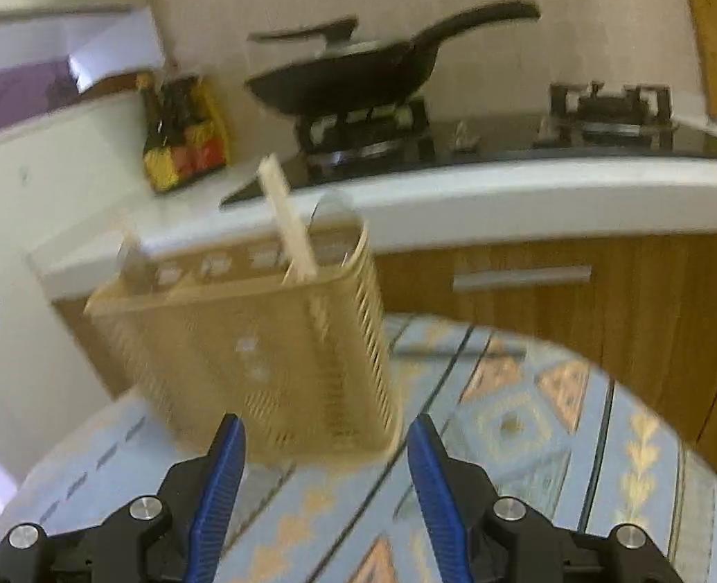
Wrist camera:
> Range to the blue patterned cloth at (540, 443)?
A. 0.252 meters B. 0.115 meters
A.
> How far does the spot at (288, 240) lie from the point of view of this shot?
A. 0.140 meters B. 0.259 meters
B.
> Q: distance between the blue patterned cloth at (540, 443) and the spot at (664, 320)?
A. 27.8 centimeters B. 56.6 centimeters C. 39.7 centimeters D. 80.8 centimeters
A.
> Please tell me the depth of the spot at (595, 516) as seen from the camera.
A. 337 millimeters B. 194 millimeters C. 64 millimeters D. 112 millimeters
B.
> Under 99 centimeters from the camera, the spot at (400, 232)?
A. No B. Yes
B.
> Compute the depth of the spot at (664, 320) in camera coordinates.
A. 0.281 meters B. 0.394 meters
B.
